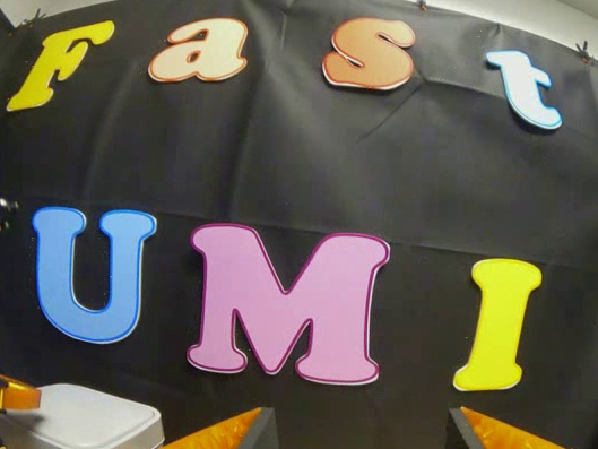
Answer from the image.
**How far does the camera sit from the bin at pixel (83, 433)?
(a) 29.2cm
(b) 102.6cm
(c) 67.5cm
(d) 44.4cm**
(a)

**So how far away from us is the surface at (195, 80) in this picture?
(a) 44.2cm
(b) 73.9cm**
(b)

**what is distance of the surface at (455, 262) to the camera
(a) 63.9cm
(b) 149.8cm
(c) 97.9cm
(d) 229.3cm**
(a)

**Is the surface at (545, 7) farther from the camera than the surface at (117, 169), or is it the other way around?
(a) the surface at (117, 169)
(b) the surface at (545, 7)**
(b)

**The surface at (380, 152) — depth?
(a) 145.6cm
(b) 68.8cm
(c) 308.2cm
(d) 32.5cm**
(b)

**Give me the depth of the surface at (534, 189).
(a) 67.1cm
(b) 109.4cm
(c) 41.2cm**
(a)

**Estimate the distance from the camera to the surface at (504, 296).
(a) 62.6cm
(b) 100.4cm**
(a)

